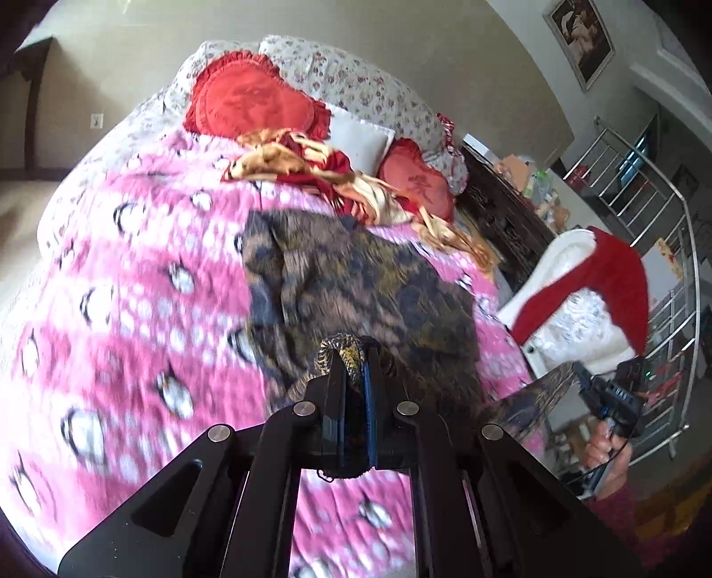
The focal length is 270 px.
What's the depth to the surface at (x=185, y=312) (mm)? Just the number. 261
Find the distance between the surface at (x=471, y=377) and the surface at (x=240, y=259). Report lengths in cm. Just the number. 43.2
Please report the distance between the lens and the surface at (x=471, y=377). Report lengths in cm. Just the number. 45.3
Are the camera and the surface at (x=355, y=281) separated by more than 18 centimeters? Yes.
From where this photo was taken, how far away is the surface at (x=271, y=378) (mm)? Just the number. 284
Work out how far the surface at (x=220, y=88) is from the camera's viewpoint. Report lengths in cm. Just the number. 56.3
